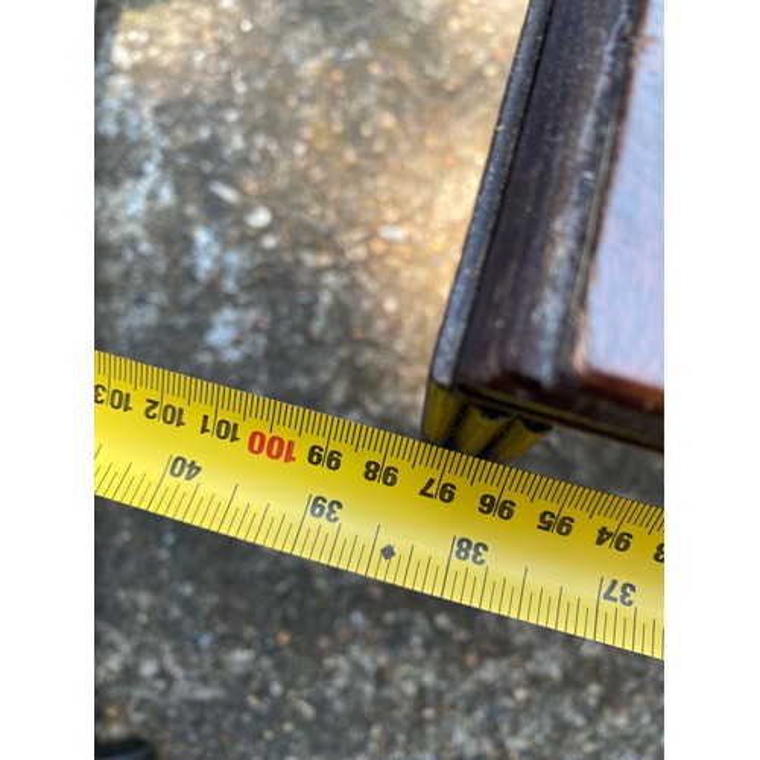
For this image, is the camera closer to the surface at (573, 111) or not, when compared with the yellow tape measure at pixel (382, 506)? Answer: yes
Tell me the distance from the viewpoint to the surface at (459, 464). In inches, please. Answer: Somewhere near 7.6 inches.
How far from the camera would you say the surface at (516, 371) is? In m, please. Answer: About 0.142 meters from the camera.
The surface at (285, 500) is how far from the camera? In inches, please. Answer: Estimated at 7.7 inches.
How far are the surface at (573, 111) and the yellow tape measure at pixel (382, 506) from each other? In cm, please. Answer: Close to 7.7 centimeters.
